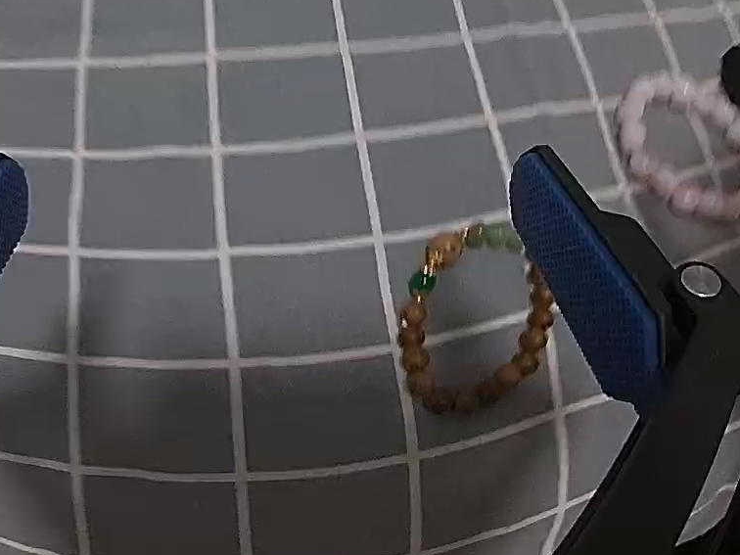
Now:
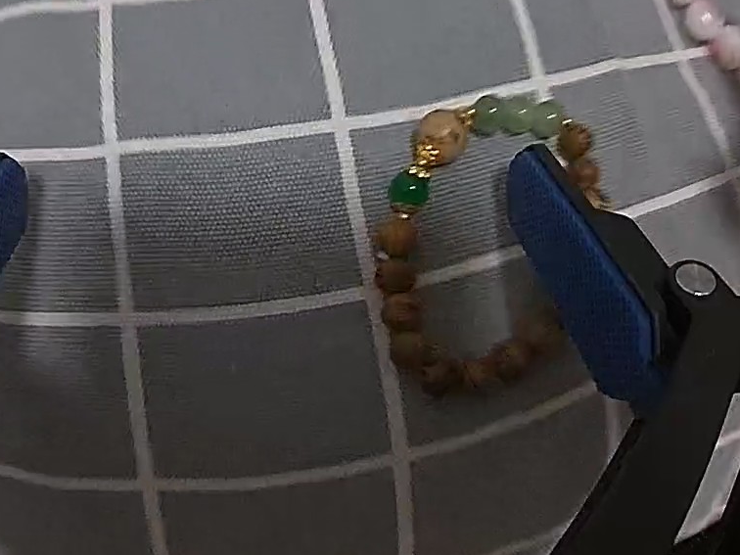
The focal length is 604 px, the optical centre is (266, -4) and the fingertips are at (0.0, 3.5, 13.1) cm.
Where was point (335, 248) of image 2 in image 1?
[371, 318]
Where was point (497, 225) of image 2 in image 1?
[481, 305]
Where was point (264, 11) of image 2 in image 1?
[329, 161]
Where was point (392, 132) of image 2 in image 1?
[412, 245]
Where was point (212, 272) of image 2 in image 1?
[286, 333]
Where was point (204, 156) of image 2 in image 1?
[285, 258]
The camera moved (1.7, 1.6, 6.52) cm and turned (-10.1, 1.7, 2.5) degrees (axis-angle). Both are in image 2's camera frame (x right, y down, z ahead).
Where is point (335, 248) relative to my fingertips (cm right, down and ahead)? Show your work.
Same point in image 1: (371, 318)
Lens distortion: too large to triangulate
Depth by eye ≈ 11.4 cm
Right of the camera ≈ 1.4 cm
Down from the camera ≈ 5.1 cm
From the fingertips = (right, down, depth) − fingertips = (1.4, 5.1, 11.4) − (0.0, 3.5, 13.1) = (1.4, 1.6, -1.7) cm
Would closing now pinch that exact spot? maybe
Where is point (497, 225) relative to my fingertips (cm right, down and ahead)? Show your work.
Same point in image 1: (481, 305)
Lens distortion: too large to triangulate
Depth by eye ≈ 11.5 cm
Right of the camera ≈ 4.9 cm
Down from the camera ≈ 4.9 cm
From the fingertips = (right, down, depth) − fingertips = (4.9, 4.9, 11.5) − (0.0, 3.5, 13.1) = (4.9, 1.4, -1.6) cm
Would closing now pinch that exact spot? maybe
